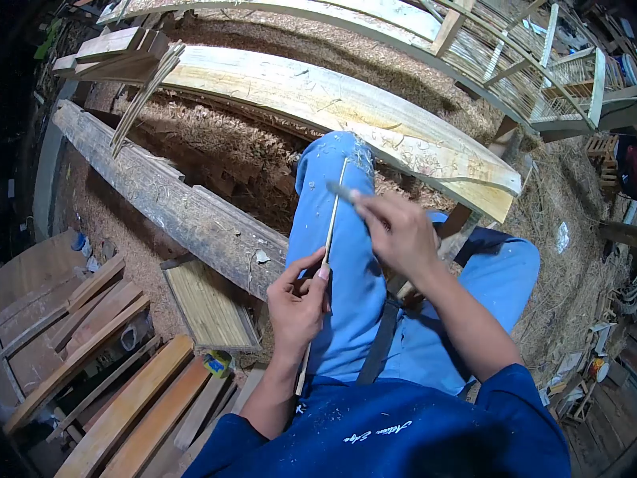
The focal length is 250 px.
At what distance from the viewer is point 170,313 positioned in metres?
1.208

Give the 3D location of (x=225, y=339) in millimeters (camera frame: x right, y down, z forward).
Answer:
(-368, 388, 850)

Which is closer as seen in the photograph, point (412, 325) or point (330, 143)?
point (330, 143)

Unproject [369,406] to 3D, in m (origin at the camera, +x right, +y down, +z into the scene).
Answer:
(0.061, 0.204, 0.242)

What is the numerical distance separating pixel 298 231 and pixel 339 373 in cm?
22.9

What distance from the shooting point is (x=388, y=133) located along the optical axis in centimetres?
38.8

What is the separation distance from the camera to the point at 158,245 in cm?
122.0

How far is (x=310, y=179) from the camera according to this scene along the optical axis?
35.9cm

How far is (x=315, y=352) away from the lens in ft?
1.099

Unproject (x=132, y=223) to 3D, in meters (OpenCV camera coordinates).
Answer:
(-1.191, -0.102, 1.232)

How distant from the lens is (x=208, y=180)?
93.4 centimetres

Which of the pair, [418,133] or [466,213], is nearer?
[418,133]

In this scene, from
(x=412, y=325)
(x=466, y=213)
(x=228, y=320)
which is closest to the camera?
(x=412, y=325)

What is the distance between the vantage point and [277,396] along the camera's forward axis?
0.969 ft

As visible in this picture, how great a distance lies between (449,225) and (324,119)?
37.4 centimetres

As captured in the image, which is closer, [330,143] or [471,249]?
[330,143]

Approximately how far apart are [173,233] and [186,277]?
370mm

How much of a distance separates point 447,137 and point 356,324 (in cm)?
36.3

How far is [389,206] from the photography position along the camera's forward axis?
0.296 metres

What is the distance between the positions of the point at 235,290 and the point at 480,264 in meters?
0.734

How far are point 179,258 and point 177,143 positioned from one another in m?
0.514

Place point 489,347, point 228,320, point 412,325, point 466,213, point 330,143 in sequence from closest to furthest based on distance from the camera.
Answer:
1. point 489,347
2. point 330,143
3. point 412,325
4. point 466,213
5. point 228,320

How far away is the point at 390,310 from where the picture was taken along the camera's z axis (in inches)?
14.89
